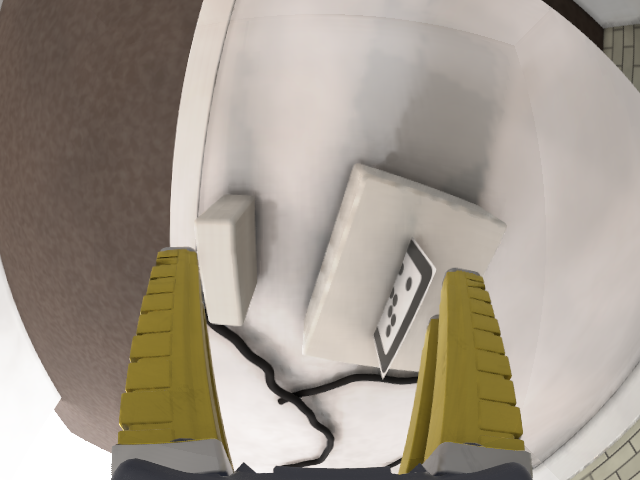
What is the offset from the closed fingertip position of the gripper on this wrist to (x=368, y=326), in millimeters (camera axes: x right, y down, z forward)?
(41, 45, 89)

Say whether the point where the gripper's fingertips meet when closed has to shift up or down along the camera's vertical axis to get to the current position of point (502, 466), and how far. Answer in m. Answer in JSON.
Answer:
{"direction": "down", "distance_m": 0.021}

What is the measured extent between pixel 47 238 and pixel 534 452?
2.321 m

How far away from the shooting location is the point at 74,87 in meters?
0.780

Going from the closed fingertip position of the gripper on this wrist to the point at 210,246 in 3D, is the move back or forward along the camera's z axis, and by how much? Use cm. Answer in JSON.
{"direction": "forward", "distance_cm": 4.3}

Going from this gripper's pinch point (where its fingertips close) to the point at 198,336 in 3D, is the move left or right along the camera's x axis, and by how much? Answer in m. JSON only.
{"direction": "left", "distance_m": 0.037}

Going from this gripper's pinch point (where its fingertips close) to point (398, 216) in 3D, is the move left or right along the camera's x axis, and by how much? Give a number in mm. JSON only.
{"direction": "right", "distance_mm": 54}

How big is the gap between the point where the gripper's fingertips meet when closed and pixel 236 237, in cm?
7.8

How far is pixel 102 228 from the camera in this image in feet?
3.400

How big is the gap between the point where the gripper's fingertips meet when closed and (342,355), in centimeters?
13.0

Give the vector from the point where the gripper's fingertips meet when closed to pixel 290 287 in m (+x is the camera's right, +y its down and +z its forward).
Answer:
(-0.030, 0.019, 0.138)

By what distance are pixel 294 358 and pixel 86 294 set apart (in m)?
1.516

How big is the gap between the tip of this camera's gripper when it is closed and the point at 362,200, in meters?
0.077

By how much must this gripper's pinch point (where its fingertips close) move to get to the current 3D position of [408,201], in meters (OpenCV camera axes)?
(0.061, -0.055, 0.047)

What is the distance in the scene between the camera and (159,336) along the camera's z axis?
0.240ft

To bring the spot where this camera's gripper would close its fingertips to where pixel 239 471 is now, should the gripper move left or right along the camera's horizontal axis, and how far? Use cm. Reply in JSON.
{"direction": "left", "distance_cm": 1.7}

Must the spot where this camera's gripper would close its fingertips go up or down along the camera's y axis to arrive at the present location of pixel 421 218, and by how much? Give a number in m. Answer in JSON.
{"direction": "up", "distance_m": 0.044}

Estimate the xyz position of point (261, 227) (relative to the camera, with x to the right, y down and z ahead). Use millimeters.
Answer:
(-53, -11, 256)

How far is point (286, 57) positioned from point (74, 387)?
286.9 centimetres

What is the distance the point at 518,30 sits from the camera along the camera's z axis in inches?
6.97
